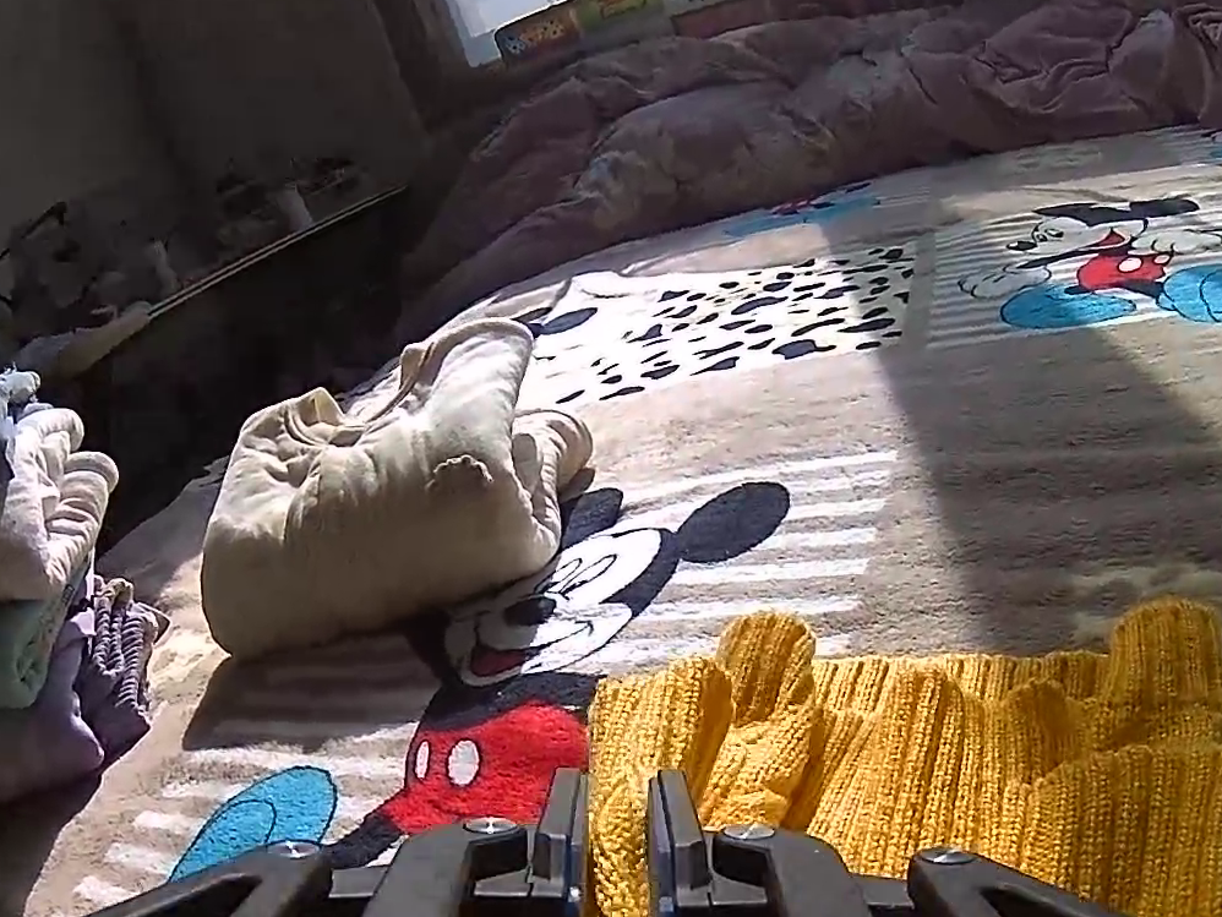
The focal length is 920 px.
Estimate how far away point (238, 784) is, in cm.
37.2
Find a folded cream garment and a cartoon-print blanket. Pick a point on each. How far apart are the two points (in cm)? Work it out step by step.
Folded cream garment: at (385, 507), depth ~ 42.8 cm
Cartoon-print blanket: at (1180, 434), depth ~ 34.6 cm
Offset in the image plane ~ 36.2 cm
Depth offset = 42.8 - 34.6 = 8.2 cm
Total distance = sqrt(offset in the image plane**2 + depth offset**2) = sqrt(36.2**2 + 8.2**2) = 37.1 cm
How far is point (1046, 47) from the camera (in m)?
1.043
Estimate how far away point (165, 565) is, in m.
0.685
